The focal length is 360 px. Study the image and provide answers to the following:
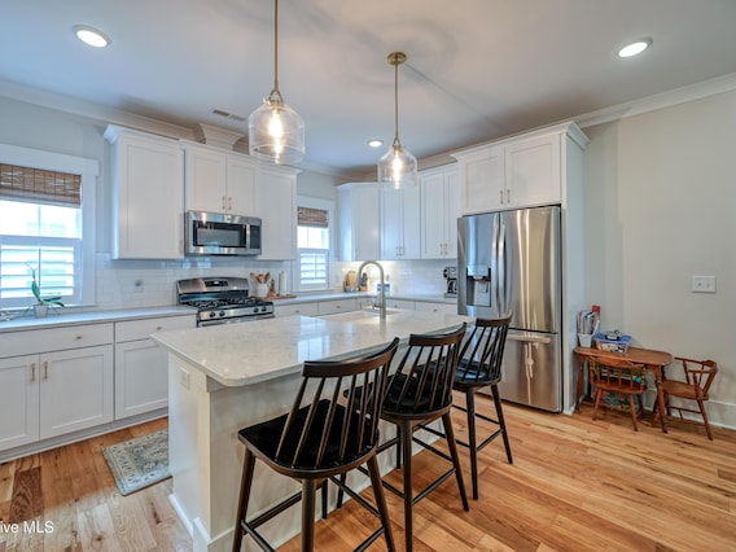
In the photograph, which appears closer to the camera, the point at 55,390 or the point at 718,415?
the point at 55,390

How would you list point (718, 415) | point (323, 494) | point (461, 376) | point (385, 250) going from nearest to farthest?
1. point (323, 494)
2. point (461, 376)
3. point (718, 415)
4. point (385, 250)

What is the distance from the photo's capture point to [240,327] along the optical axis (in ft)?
6.92

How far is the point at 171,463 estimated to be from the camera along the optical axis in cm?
193

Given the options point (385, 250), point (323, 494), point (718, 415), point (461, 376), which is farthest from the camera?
point (385, 250)

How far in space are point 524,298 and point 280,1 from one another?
2.85m

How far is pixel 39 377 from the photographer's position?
2.39 m

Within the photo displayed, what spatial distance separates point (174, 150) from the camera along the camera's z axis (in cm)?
326

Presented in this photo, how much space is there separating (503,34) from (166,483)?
3429mm

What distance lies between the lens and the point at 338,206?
5.18m

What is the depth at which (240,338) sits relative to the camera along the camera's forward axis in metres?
1.80

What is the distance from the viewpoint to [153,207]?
317 cm

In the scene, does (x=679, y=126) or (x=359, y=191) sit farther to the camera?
(x=359, y=191)

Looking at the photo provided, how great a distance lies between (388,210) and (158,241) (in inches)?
111

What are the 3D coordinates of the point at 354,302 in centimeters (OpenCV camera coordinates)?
(-20, 36, 477)

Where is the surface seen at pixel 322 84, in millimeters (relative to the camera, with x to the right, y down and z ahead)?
(-372, -1514, 2814)

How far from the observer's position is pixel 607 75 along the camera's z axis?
2.78 metres

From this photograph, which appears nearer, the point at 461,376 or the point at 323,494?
the point at 323,494

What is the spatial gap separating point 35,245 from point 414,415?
3.29m

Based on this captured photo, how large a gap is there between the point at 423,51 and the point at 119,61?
209 centimetres

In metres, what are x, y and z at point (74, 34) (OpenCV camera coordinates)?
(-1.81, -1.49, 2.12)

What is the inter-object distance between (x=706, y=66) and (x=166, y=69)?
12.8 feet

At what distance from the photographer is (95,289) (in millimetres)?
3078
